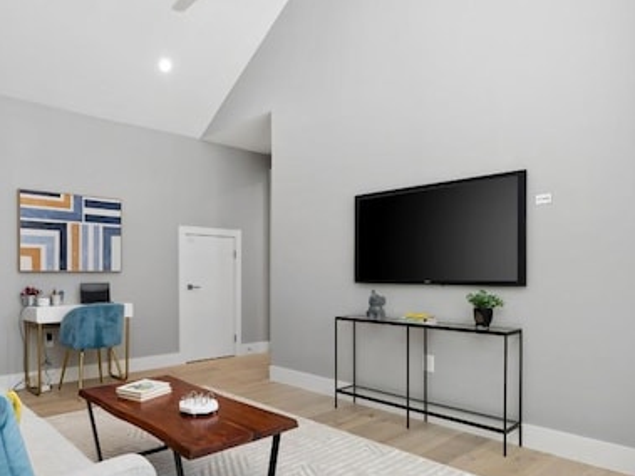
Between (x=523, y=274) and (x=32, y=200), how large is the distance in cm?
406

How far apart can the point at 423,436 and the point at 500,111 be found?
217 cm

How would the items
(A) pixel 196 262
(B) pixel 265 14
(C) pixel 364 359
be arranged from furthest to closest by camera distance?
(A) pixel 196 262 > (B) pixel 265 14 > (C) pixel 364 359

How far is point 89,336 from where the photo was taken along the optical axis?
388cm

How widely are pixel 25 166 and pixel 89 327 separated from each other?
165 centimetres

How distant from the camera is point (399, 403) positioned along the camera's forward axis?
3.68m

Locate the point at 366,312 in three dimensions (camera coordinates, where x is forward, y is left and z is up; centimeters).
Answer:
(396, -36, -62)

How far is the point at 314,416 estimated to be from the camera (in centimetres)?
352

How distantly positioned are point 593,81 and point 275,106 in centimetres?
259

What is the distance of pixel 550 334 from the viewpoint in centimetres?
310

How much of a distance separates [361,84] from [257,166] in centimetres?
254

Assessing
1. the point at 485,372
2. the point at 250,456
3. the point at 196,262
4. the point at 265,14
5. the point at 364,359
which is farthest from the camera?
the point at 196,262

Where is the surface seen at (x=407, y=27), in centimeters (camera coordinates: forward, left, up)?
(385, -63, 155)

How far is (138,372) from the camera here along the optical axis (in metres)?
4.73

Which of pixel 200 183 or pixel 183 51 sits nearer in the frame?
pixel 183 51

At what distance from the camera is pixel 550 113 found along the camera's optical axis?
3.19m

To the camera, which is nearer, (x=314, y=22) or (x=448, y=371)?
(x=448, y=371)

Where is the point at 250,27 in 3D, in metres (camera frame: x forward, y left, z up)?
(4.70, 0.68, 2.01)

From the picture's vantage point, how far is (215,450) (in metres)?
1.74

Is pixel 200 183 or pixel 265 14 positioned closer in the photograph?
pixel 265 14

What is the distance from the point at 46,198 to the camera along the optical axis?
421cm

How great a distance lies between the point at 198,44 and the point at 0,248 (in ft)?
8.77

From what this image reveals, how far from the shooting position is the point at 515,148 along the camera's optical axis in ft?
10.9
